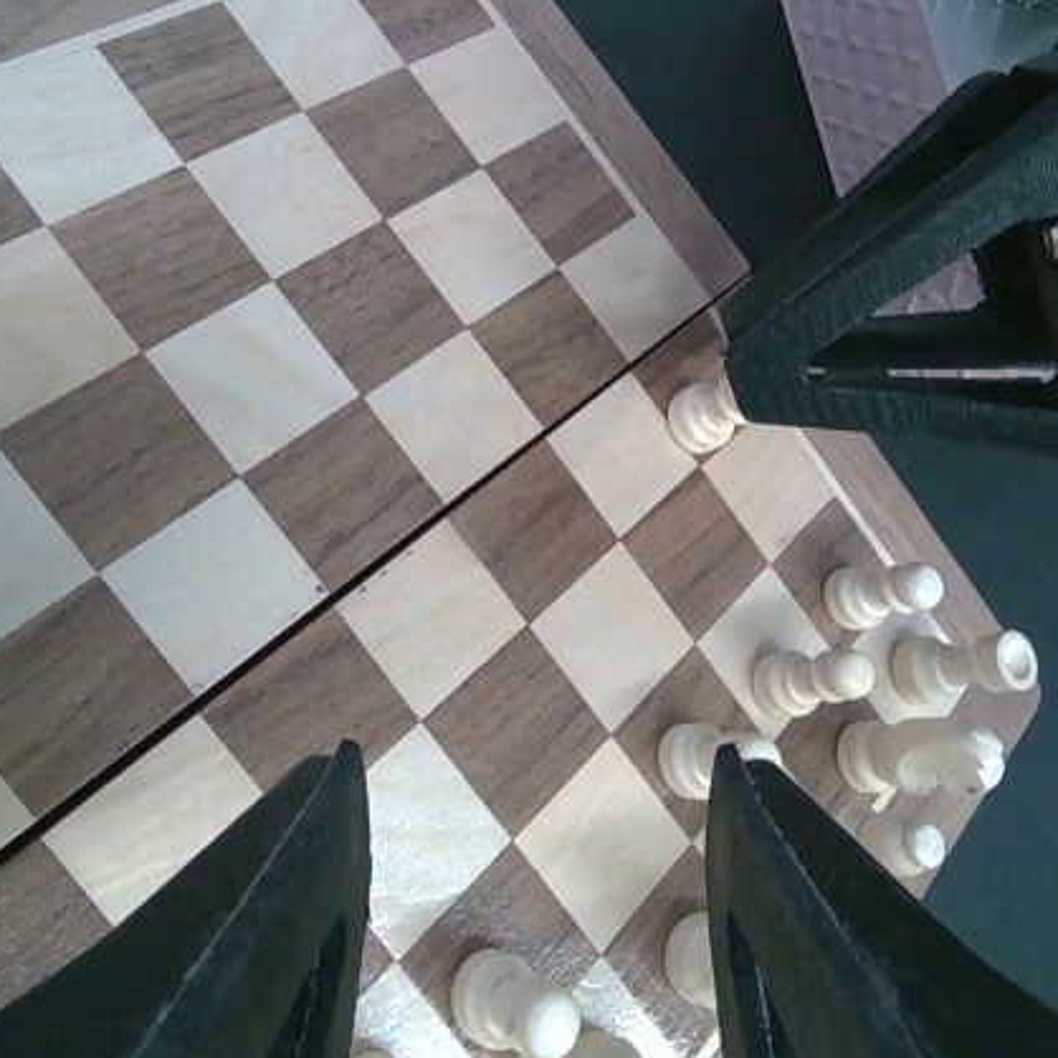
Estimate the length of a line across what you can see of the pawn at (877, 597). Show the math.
True size ≈ 2.7 cm
Endpoints: (826, 600), (943, 594)
Apparent size = √((943 − 826)² + (600 − 594)²) = 117 px
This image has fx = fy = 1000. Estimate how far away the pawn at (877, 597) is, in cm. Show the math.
Depth = focal length × true size ÷ apparent size = 1000 × 2.7 ÷ 117 = 23.1 cm
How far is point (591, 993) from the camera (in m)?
0.193
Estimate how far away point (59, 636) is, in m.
0.167
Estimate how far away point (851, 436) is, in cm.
26.4
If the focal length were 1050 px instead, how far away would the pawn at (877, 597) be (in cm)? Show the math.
Depth = focal length × true size ÷ apparent size = 1050 × 2.7 ÷ 117 = 24.2 cm
